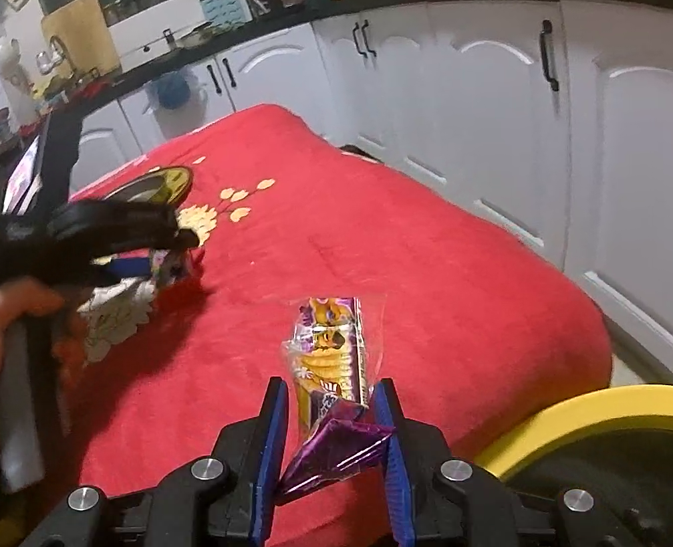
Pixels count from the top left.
Estimate depth: the red flowered tablecloth near <401, 253>. Use a full sentence.
=> In camera coordinates, the red flowered tablecloth near <401, 253> has a depth of 25.1 cm.
Give me the range from the camera to pixel <423, 267>. Use a full sentence.
=> From the lens, pixel <423, 267> is about 23.7 cm away.
For this image, determine the depth of pixel <15, 525>. Use a full sentence.
=> The camera is separated from pixel <15, 525> by 14.3 cm.
Give the depth of pixel <422, 312> relative to the camera. Use a full sentence.
=> Pixel <422, 312> appears at a camera distance of 21.0 cm.
